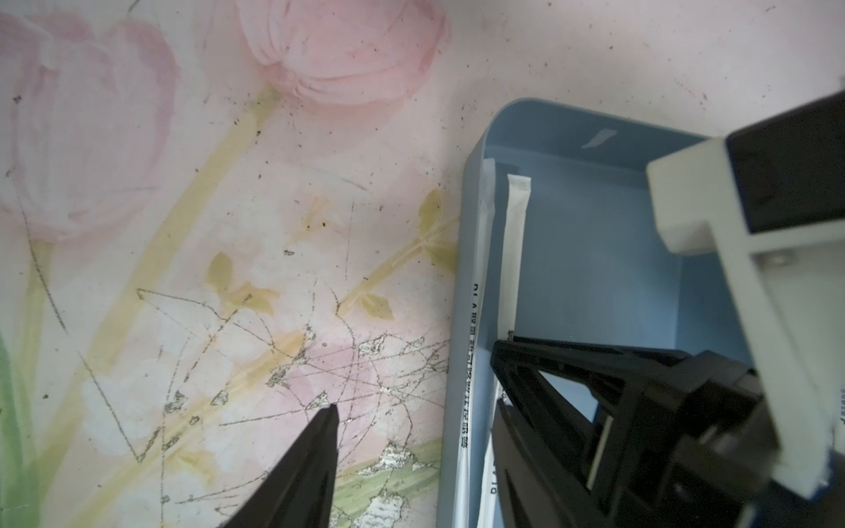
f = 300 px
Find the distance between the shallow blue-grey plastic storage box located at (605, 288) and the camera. approx. 19.5cm
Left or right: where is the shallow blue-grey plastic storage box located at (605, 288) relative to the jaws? right
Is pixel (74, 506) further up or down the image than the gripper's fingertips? down
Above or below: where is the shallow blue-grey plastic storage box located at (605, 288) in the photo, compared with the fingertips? above
